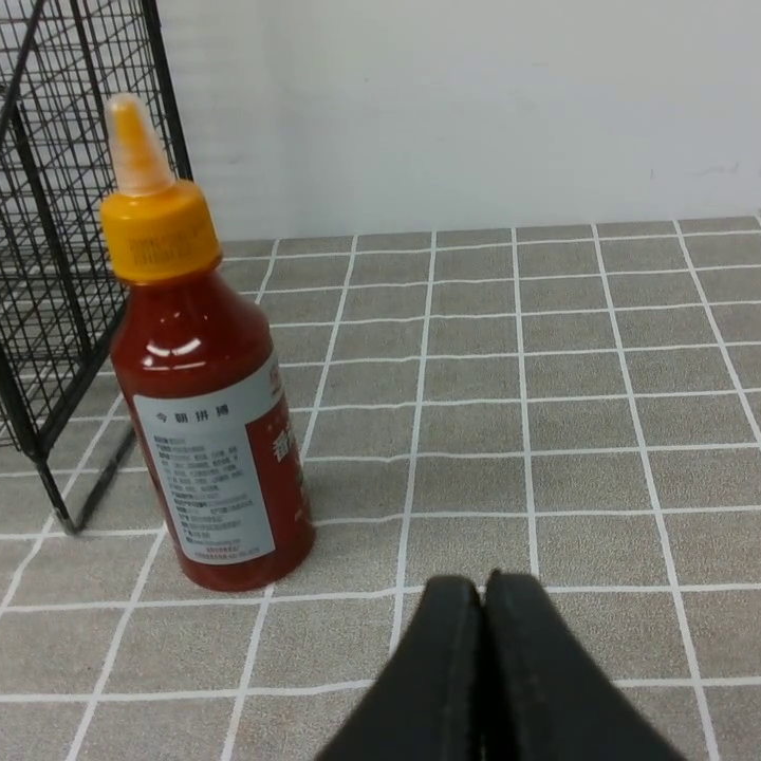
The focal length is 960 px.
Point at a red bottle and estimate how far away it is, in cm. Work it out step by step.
Location: (192, 350)
Endpoints: (108, 104), (271, 582)
Apparent size = √((271 − 108)² + (582 − 104)²) = 505 px
Actual size ≈ 17.4 cm
Distance = focal length × actual size / apparent size = 960 × 17.4 / 505 = 33.1 cm
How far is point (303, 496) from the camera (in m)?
0.36
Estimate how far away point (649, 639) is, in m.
0.32
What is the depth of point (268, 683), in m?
0.32
